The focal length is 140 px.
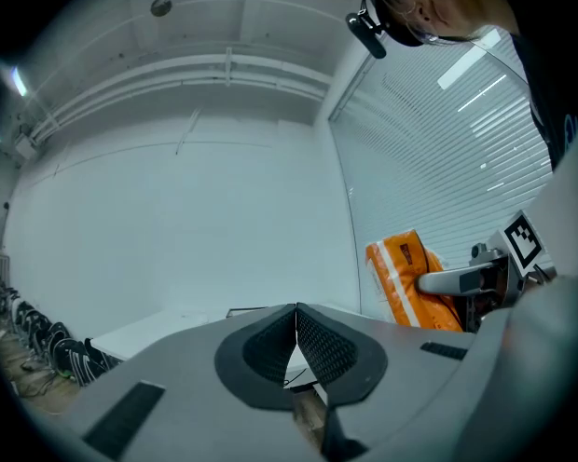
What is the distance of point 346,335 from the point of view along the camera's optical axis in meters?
0.059

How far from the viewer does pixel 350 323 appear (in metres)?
0.070

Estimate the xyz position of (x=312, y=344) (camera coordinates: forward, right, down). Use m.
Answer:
(0.078, 0.016, 0.076)

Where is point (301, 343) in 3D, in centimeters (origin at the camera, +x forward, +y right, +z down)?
(9.2, 1.0, 8.8)

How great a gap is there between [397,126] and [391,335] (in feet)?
1.761

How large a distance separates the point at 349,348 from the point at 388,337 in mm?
21

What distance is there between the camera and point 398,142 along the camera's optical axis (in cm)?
31.4

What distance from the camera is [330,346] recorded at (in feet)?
0.211

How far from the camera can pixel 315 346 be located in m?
0.076

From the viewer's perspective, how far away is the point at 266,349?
0.223 feet

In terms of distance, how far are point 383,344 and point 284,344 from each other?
6.8 cm

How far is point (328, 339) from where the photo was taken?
6.6 centimetres

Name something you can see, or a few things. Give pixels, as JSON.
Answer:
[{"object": "packet", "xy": [405, 290]}]

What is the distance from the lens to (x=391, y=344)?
0.046m
